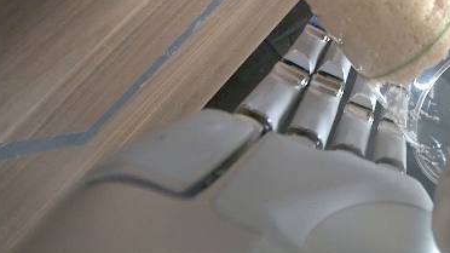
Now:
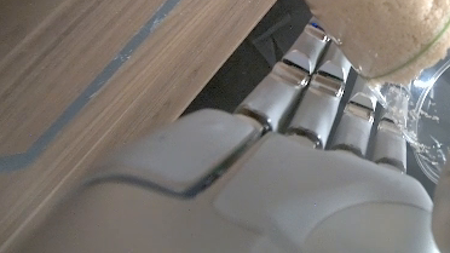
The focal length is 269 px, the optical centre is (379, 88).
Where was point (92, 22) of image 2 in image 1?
[152, 23]
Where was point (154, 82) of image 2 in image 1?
[188, 76]
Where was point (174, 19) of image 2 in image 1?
[212, 21]
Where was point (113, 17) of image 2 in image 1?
[167, 19]
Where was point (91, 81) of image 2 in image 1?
[143, 73]
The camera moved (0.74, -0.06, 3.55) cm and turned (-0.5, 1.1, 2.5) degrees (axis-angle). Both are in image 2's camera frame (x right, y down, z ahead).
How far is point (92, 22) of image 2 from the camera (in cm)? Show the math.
In image 1: (152, 23)
Lens distortion: small, but non-square pixels can throw off triangulation
Depth ≈ 21.5 cm
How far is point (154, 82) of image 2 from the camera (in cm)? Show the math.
In image 1: (188, 76)
Lens distortion: small
With the camera's turn undone = (188, 76) rotated by (0.5, -1.1, -2.5) degrees = (180, 82)
Parallax in x = 180 - 154 = 26 px
Pixels from centre = 180 - 379 = -199 px
Depth = (focal length * move right - pixels from centre * move ahead) / parallax = (269 * 0.74 - (-199) * 3.55) / 26 = (199.06 - (-706.45)) / 26 = 905.51 / 26 = 34.8 cm
